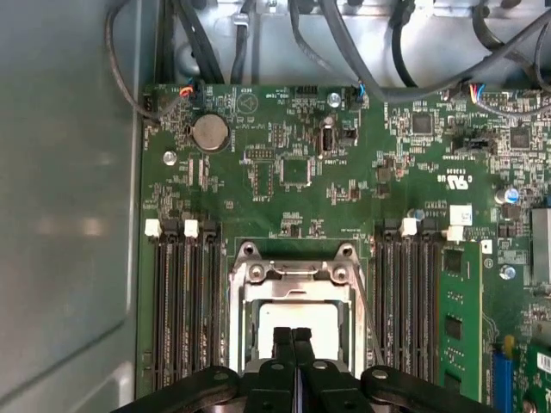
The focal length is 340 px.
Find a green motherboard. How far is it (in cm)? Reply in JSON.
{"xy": [312, 168], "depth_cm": 19.7}
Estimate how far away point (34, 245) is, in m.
0.113
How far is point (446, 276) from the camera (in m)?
0.182
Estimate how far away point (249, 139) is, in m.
0.198
